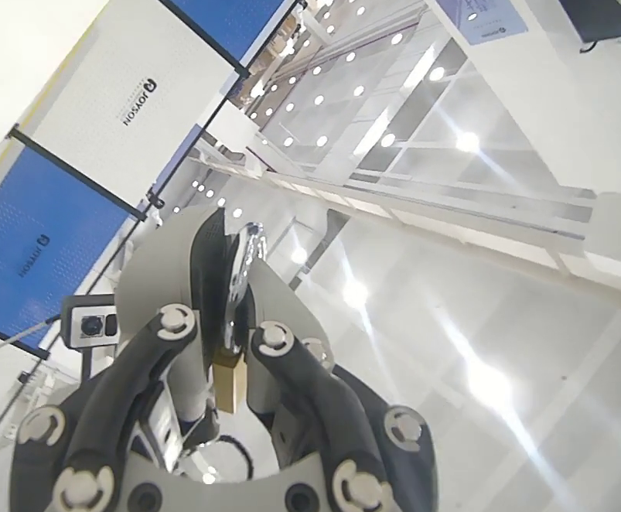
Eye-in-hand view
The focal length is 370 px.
From the lens, point (579, 0) is about 2.69 metres away.
In this image, the depth of point (341, 113) is roughly 5.75 metres.
Looking through the camera, the lock at (230, 382) is about 0.12 metres away.
Ranking point (169, 3) and point (332, 253) by depth, the farther comes out as point (332, 253).
Comparing point (345, 242) and point (418, 76), the smaller distance from the camera belongs to point (418, 76).
The distance between the camera and point (524, 141) comes out to 4.33 metres.
